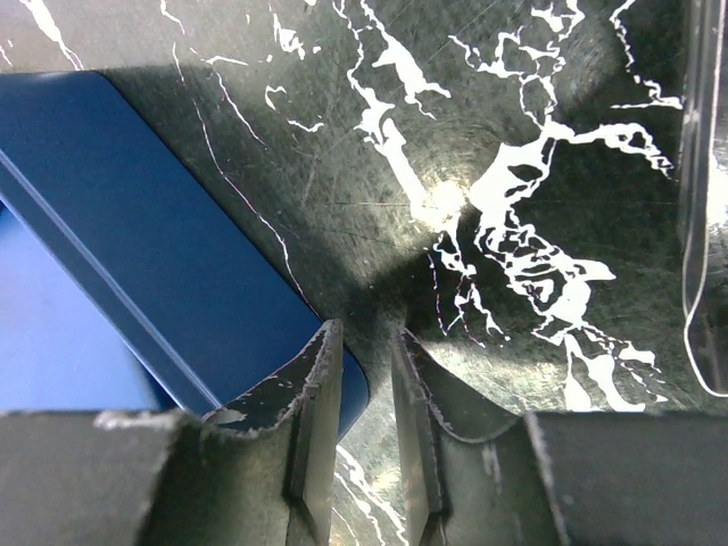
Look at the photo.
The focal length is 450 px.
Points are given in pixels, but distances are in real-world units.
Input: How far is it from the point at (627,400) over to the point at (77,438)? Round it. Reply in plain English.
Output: Looks like 13cm.
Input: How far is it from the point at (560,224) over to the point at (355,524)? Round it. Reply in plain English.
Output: Looks like 18cm.
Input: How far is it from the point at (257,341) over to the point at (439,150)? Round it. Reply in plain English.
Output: Looks like 8cm.
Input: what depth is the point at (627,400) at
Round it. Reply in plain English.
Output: Estimated at 12cm.
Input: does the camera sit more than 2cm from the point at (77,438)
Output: Yes
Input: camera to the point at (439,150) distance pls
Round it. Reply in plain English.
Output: Maybe 12cm.
